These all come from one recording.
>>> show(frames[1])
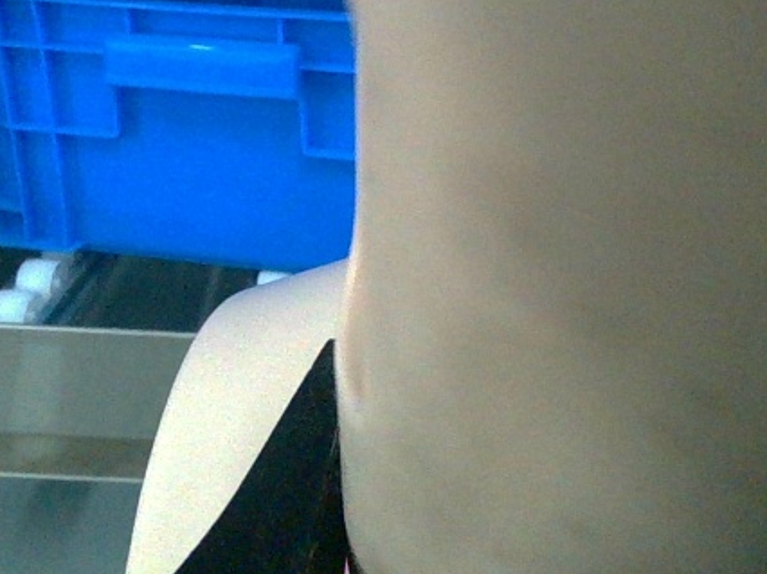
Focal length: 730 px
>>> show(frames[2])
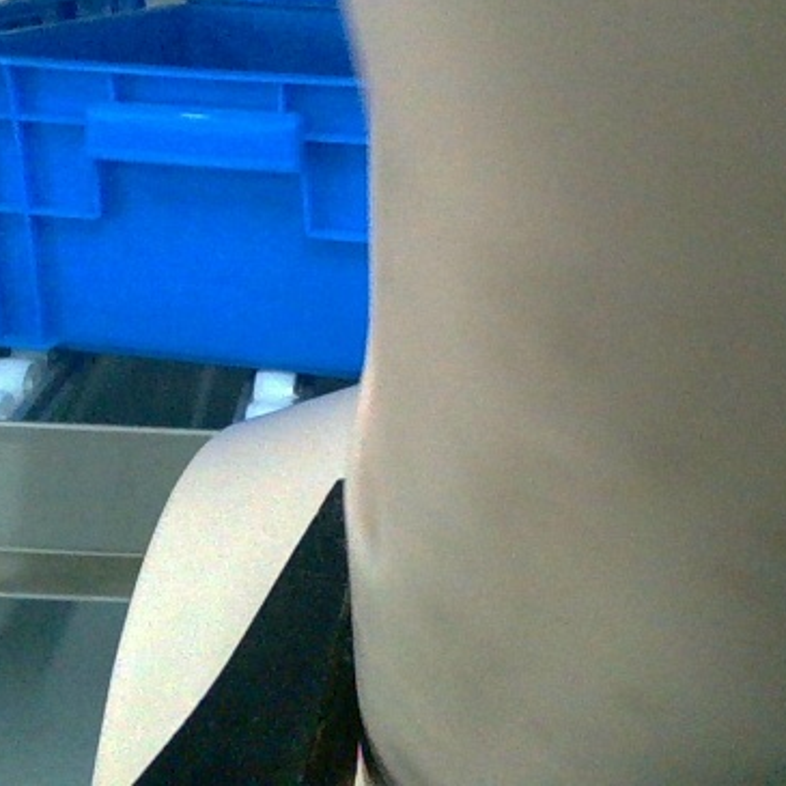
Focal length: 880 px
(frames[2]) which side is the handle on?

left

